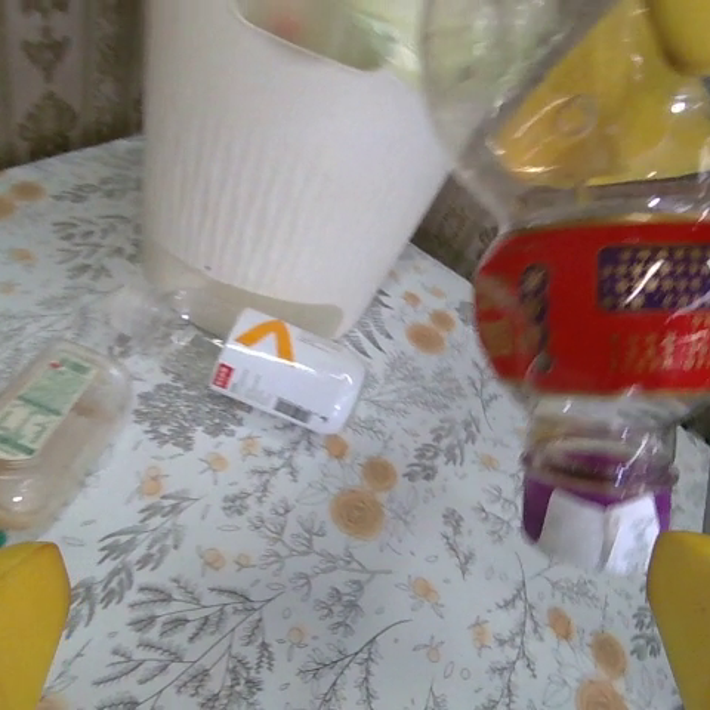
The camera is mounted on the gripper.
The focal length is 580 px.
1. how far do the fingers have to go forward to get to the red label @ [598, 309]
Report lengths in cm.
2.9 centimeters.
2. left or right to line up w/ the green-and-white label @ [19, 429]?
Left.
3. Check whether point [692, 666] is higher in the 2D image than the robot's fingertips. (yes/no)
No.
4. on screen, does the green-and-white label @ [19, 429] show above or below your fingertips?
Above.
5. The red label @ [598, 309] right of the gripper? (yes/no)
Yes.
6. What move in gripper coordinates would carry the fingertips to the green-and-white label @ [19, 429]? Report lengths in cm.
Left by 17.5 centimeters, down by 9.8 centimeters, forward by 18.9 centimeters.
